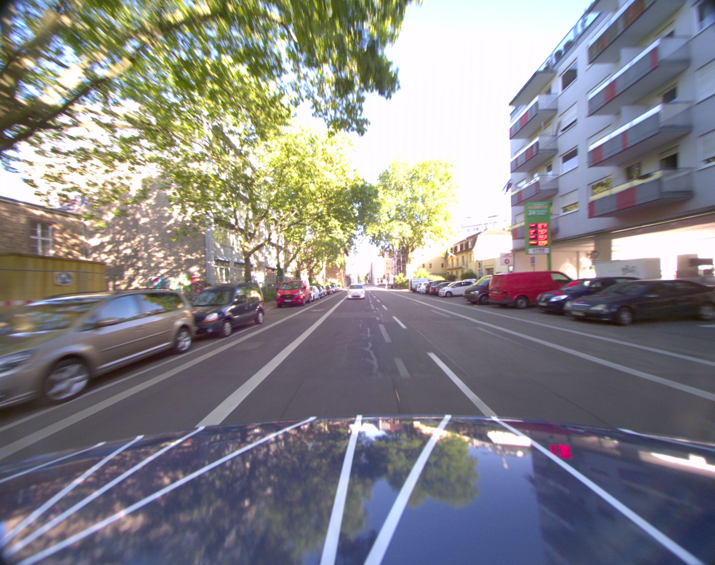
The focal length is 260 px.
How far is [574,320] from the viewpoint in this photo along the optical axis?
995 cm

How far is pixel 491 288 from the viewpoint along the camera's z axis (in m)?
14.8

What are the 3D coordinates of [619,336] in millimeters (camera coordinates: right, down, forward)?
(7453, 1528, 7340)

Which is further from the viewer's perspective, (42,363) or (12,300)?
(12,300)

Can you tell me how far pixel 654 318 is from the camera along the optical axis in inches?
326

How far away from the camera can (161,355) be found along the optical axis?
5.86 meters

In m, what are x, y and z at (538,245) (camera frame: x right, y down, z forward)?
(11.39, -2.28, 16.30)

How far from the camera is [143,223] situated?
912 inches

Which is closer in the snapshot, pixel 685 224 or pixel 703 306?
pixel 703 306

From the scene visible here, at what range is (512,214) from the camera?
24256 millimetres

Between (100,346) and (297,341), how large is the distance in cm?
430

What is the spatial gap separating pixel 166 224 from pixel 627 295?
2999cm

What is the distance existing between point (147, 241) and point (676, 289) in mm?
32563

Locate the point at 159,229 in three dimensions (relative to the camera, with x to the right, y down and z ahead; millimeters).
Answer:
(-17254, -4605, 23135)

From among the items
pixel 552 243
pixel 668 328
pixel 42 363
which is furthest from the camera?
pixel 552 243

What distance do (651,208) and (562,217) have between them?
6023 millimetres

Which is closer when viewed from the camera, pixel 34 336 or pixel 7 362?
pixel 7 362

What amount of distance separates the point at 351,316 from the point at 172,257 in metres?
19.5

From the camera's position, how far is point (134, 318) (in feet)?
17.2

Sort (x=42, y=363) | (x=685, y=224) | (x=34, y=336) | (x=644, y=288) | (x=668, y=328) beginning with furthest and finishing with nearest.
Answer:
(x=685, y=224) → (x=644, y=288) → (x=668, y=328) → (x=34, y=336) → (x=42, y=363)

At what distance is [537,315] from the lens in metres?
11.7

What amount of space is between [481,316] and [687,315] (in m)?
6.08

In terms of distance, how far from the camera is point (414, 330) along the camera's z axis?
855cm
